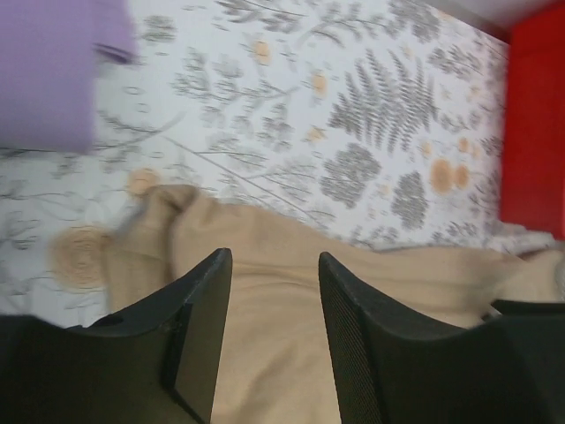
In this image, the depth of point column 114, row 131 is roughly 211 mm.
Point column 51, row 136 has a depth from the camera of 140 mm.
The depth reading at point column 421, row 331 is 65 mm.
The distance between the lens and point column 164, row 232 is 228 mm.
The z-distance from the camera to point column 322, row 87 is 295 mm.
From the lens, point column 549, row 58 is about 409 mm away.
